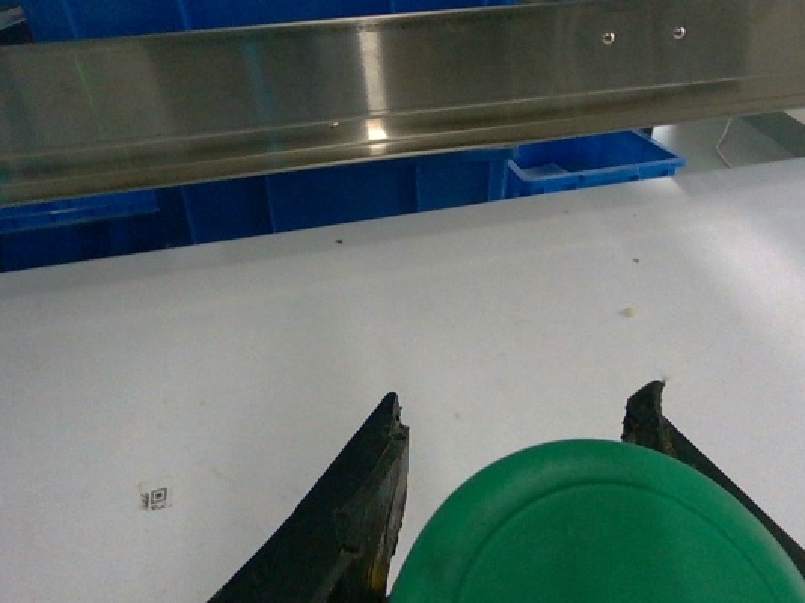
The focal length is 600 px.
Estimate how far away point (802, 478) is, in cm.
33.9
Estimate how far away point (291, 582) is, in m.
0.06
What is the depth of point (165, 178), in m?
0.41
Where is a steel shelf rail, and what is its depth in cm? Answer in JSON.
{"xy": [80, 130], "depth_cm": 37.7}
